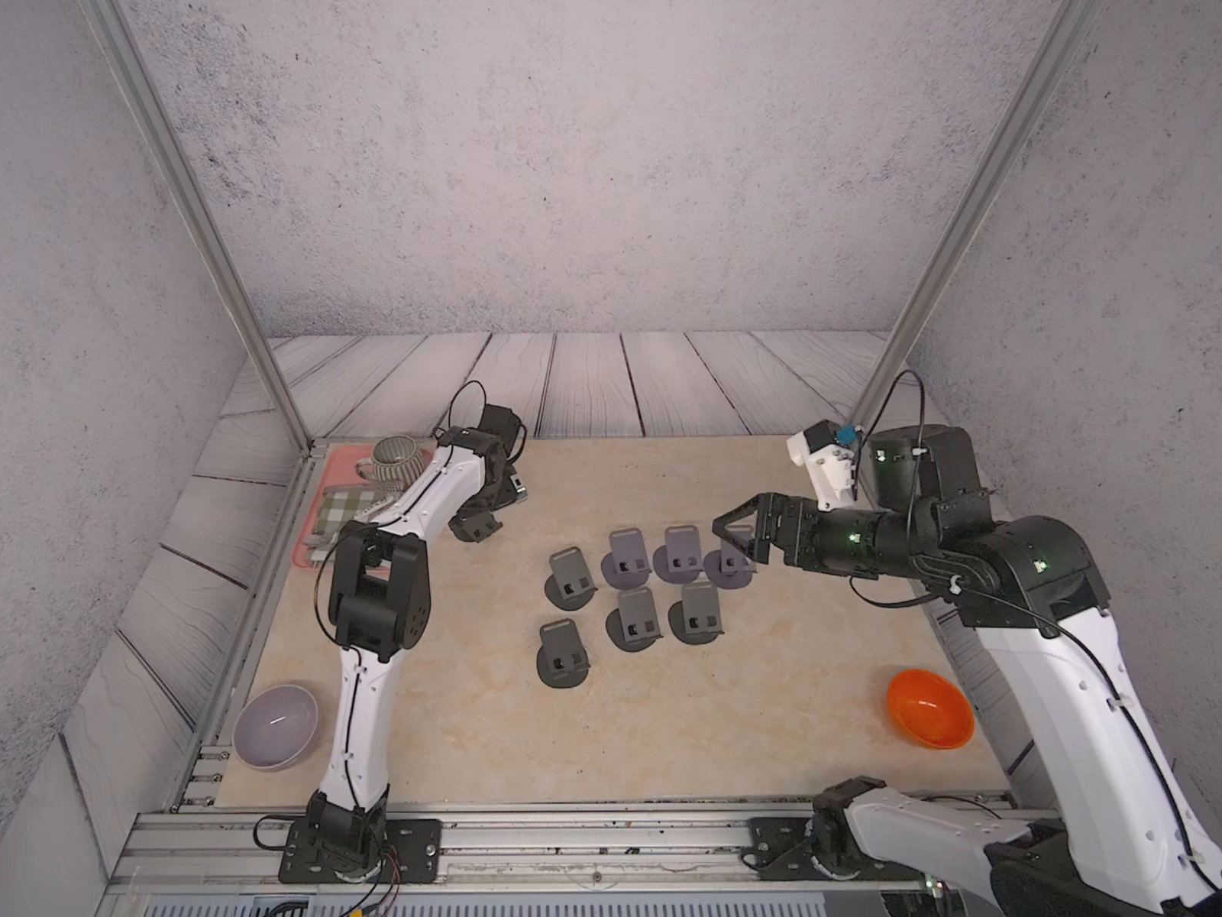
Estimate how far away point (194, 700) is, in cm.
89.8
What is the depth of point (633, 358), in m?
1.124
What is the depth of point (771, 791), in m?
0.799
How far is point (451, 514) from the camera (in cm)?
69.5
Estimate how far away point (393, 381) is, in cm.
116.6
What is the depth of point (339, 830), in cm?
64.3
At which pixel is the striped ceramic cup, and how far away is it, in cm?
(392, 458), 118.0 cm
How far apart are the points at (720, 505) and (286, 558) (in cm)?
82.8
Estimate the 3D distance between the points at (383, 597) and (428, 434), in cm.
70.7
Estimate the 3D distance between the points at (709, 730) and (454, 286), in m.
0.831
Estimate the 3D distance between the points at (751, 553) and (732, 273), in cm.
63.8
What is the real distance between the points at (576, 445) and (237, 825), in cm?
86.1
